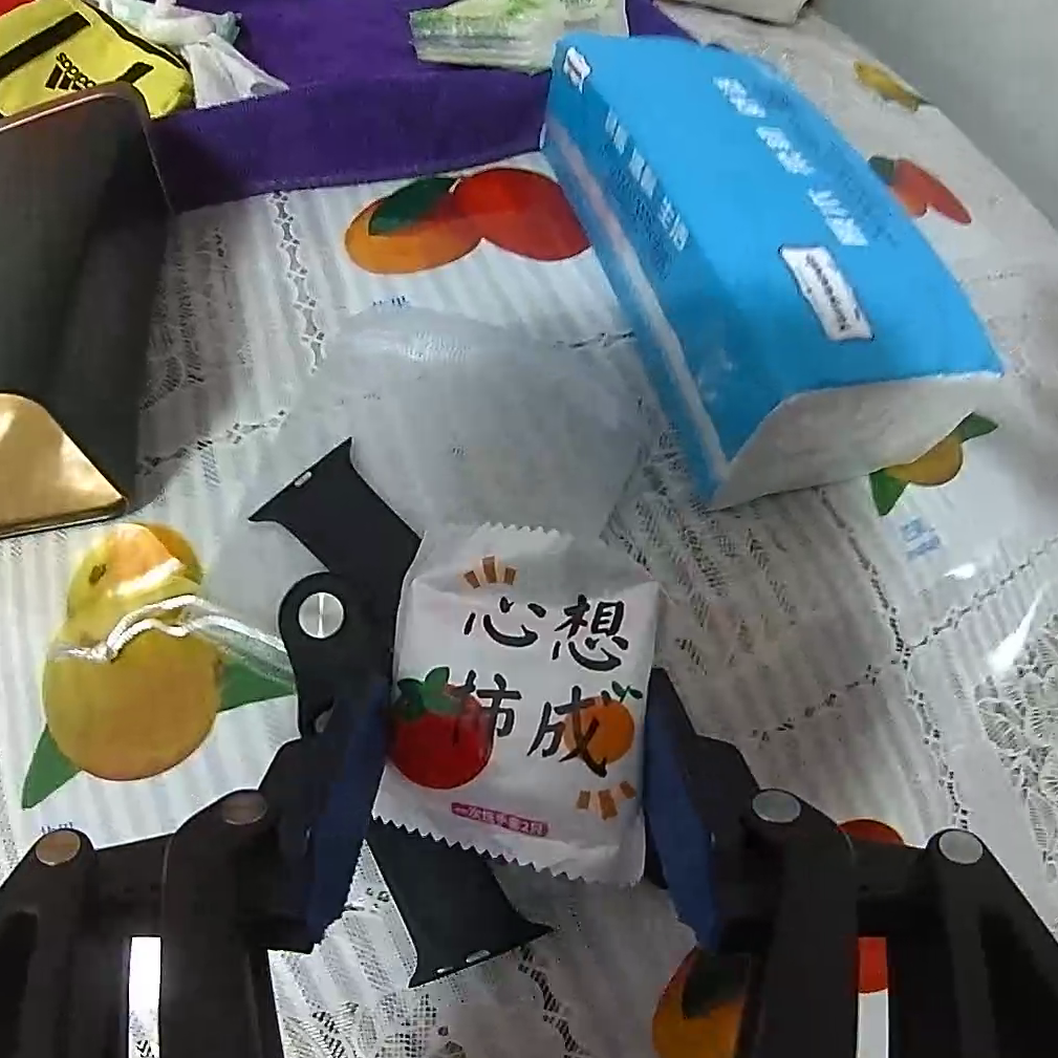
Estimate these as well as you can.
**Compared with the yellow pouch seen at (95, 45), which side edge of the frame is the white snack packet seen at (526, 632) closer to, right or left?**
right

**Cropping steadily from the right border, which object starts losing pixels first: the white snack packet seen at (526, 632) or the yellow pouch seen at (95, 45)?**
the white snack packet

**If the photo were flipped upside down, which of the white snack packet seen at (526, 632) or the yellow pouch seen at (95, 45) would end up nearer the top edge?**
the white snack packet

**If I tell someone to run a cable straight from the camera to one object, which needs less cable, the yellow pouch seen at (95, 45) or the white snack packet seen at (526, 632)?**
the white snack packet

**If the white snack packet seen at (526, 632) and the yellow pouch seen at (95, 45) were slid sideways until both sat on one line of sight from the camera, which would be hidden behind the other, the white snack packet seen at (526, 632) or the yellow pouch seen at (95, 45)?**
the yellow pouch

